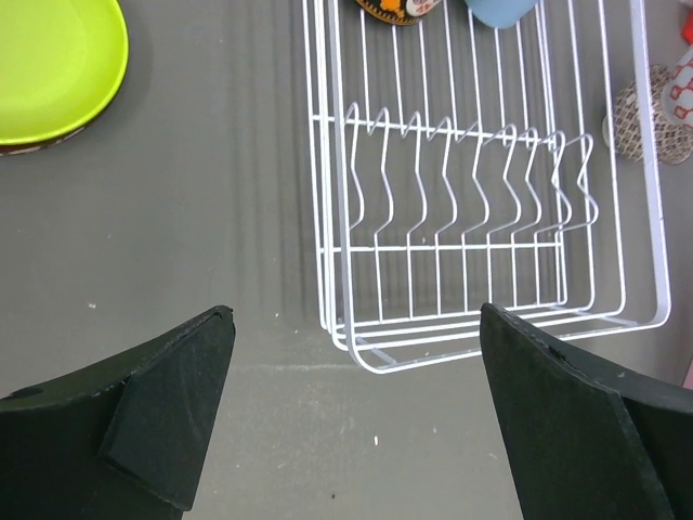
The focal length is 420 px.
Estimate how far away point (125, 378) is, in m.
0.084
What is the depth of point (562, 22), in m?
0.496
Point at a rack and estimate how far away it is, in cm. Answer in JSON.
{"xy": [468, 190], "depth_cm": 42.3}
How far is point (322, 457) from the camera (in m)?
0.349
